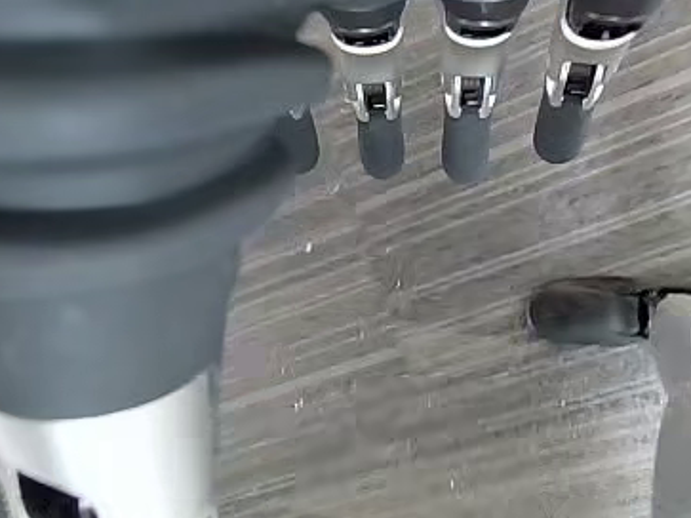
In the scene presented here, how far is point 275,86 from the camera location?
0.211 ft

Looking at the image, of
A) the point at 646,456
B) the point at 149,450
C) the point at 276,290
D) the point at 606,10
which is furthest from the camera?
the point at 276,290

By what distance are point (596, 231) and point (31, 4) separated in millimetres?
587

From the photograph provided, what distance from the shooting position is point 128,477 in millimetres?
70

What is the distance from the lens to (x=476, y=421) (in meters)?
0.608

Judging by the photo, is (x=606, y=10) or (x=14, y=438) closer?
(x=14, y=438)

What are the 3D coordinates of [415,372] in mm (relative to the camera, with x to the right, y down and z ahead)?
(74, 120, 626)

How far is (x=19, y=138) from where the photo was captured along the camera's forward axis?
0.049 m

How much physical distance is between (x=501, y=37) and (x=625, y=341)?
1.440 ft

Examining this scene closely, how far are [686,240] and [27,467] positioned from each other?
0.596 metres

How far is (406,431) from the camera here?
24.81 inches

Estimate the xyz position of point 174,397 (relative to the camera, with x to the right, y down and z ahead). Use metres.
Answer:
(-0.020, 0.016, 0.072)

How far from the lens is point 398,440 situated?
0.633m

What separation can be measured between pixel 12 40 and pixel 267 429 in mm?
667

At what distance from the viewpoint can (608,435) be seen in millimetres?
570

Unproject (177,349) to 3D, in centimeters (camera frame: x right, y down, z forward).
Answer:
(-1.9, 1.0, 6.9)

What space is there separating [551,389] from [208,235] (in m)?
0.580

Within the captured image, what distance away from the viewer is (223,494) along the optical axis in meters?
0.696

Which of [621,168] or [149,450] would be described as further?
[621,168]

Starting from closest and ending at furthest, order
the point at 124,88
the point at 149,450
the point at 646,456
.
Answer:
the point at 124,88
the point at 149,450
the point at 646,456

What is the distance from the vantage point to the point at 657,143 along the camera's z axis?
55.1 centimetres

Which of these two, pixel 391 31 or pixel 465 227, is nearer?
pixel 391 31

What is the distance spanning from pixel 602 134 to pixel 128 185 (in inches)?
23.10
